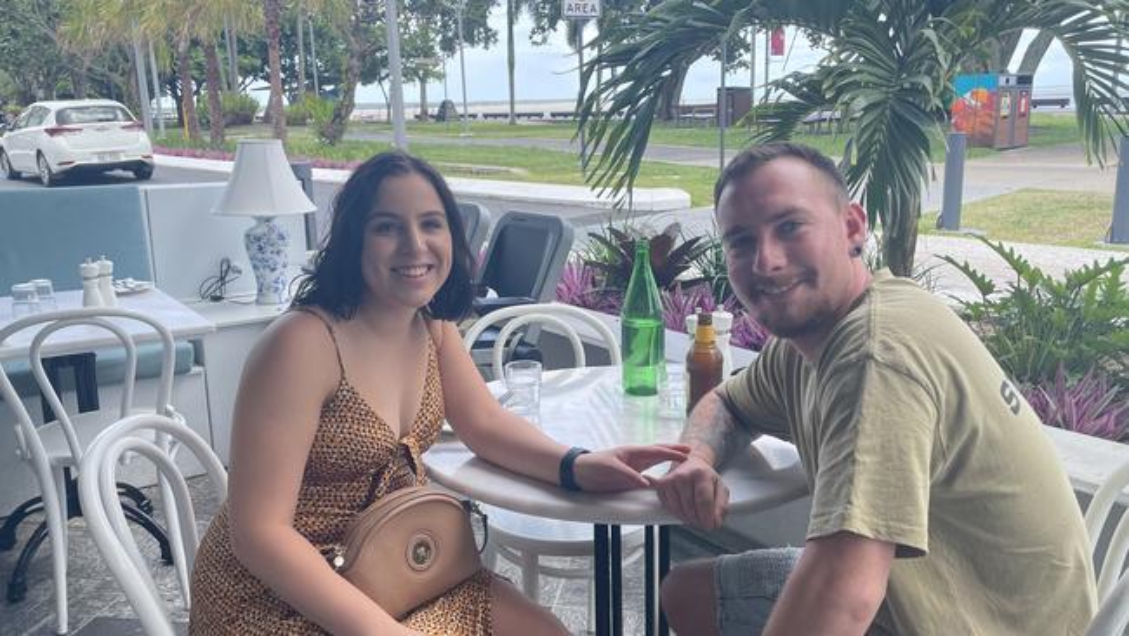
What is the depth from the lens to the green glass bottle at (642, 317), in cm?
206.6
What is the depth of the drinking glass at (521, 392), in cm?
194.7
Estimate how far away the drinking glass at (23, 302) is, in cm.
317.6
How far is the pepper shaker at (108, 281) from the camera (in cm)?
320.5
